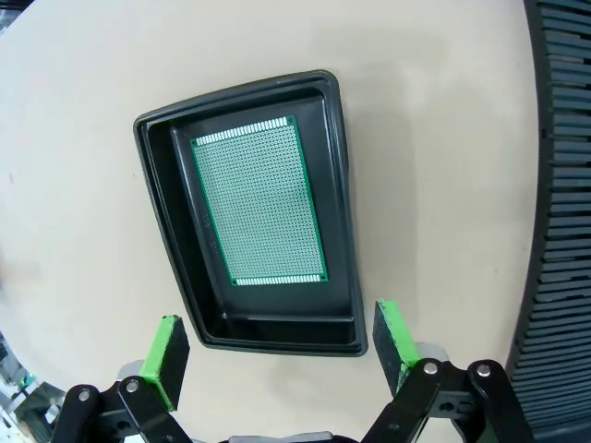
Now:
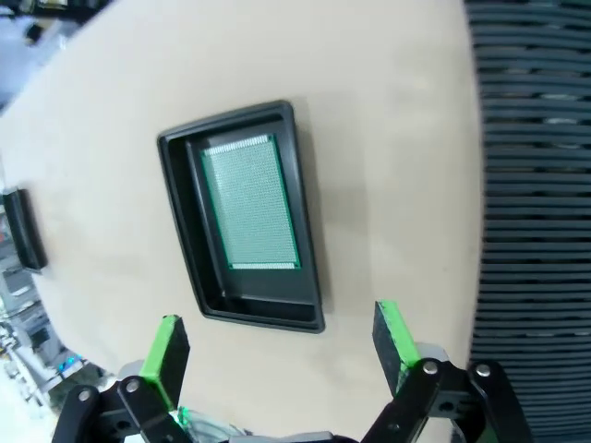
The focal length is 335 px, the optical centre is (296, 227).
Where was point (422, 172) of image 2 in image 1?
[480, 163]
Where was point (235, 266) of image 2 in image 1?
[239, 282]
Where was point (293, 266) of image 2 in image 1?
[318, 278]
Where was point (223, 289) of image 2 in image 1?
[225, 310]
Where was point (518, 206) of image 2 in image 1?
[579, 201]
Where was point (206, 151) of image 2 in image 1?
[199, 140]
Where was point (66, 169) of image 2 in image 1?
[13, 171]
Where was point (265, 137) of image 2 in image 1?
[284, 119]
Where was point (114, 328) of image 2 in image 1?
[83, 354]
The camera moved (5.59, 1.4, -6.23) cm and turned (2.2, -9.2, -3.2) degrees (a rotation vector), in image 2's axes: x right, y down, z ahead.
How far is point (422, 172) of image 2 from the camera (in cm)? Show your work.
In image 1: (480, 163)
Lens distortion: too large to triangulate
Estimated depth ≈ 23.1 cm
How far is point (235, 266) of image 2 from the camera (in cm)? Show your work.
In image 1: (239, 282)
Lens distortion: small
Without the rotation = (239, 282) rotated by (-2.2, 9.2, 3.2) degrees = (290, 293)
Disparity in x = 290 − 235 = 55 px
Pixels from centre = 290 − 296 = -6 px
Depth = (focal length × move right − pixels from centre × move ahead) / disparity = (335 × 5.59 − (-6) × (-6.23)) / 55 = (1872.65 − 37.38) / 55 = 1835.27 / 55 = 33.4 cm
